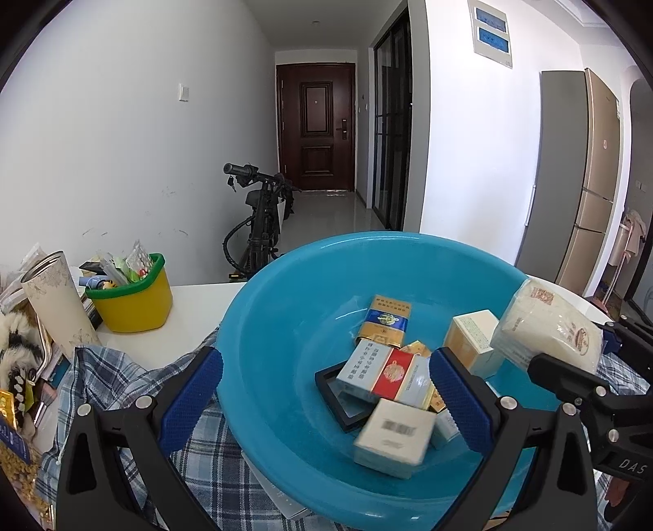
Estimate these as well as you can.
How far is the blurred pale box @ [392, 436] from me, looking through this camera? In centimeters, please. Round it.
16 centimeters.
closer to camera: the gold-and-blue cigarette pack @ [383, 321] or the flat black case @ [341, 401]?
The flat black case.
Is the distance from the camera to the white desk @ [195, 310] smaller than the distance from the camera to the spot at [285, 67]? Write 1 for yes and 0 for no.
1
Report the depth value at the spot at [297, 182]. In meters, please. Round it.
3.90 meters.
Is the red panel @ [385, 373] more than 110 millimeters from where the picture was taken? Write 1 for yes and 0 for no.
1
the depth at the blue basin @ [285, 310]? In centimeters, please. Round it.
27 centimeters.
